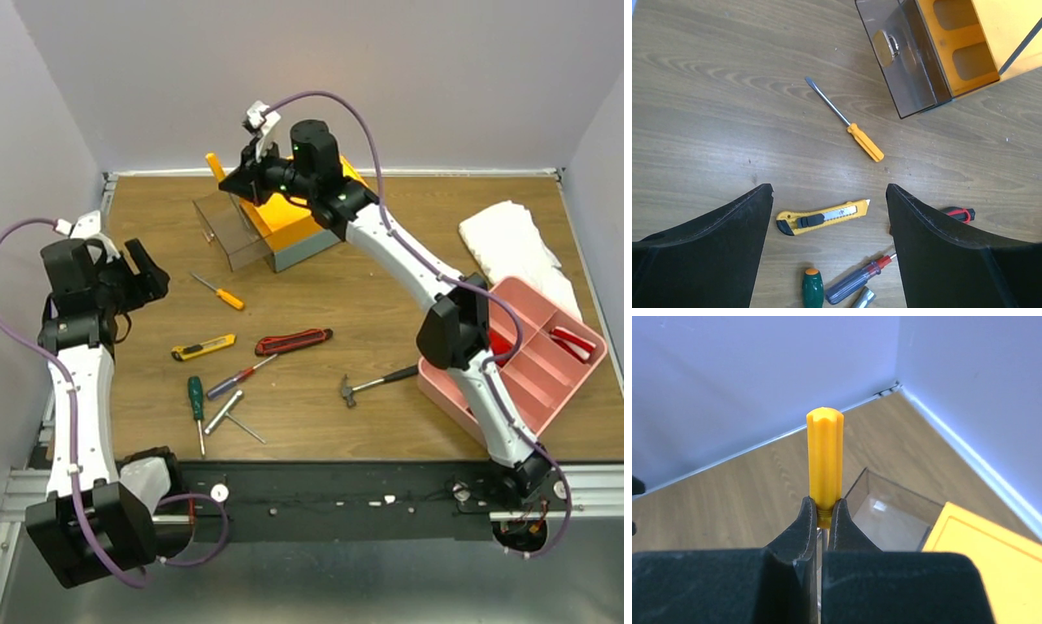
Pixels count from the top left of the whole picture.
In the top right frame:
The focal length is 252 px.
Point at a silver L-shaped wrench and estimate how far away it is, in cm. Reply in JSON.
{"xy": [864, 297], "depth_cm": 34.3}
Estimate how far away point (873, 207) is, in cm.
37.4
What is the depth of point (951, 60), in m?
0.349
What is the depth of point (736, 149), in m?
0.318
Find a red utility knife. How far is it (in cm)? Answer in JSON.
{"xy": [958, 213], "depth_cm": 40.6}
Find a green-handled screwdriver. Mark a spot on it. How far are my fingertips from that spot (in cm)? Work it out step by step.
Where the fingertips would meet: pixel (828, 189), depth: about 14.9 cm
Green-handled screwdriver: pixel (813, 289), depth: about 30.7 cm
Ahead = object depth - fingertip depth = 30.7 - 14.9 = 15.8 cm
Right of the fingertips: about -2.5 cm
Down from the fingertips: about 14.4 cm
Distance = sqrt(ahead^2 + right^2 + down^2) = sqrt(15.8^2 + (-2.5)^2 + 14.4^2) = 21.5 cm
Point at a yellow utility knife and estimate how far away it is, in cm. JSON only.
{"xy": [821, 217], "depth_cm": 33.2}
